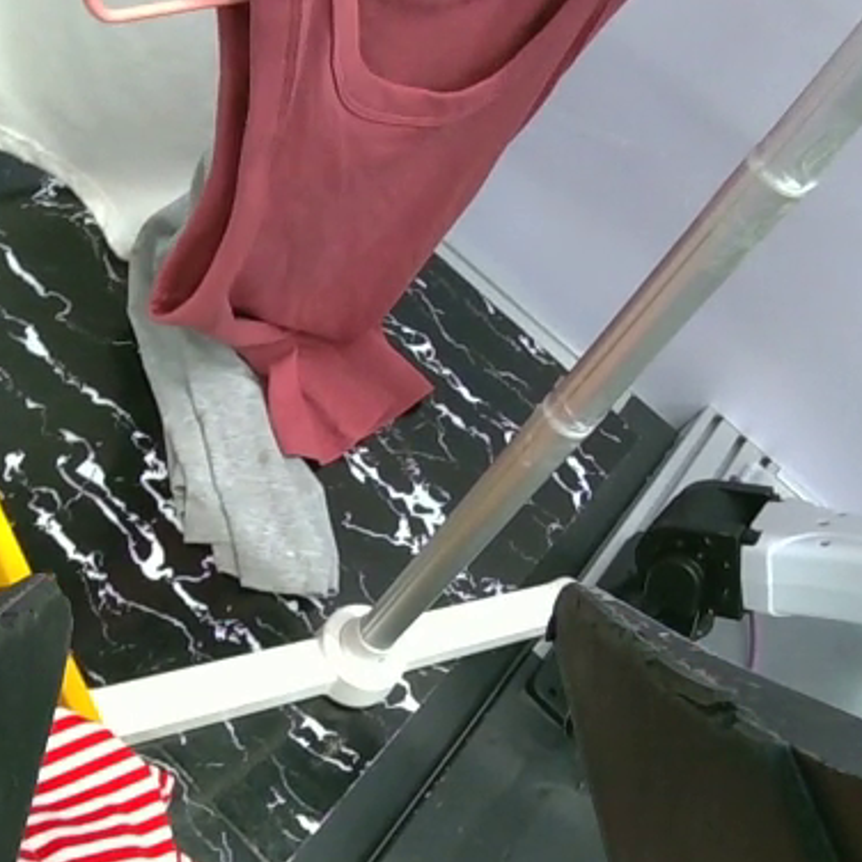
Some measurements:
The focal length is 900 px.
Tell me how far into the scene the grey garment at (x=248, y=500) sits, measured from the camera. (in inches) Leave out the unit.
23.2
Camera view: the red garment at (x=377, y=99) left or right of the gripper?
right
Whether the grey garment at (x=248, y=500) is to the gripper's right.
nope
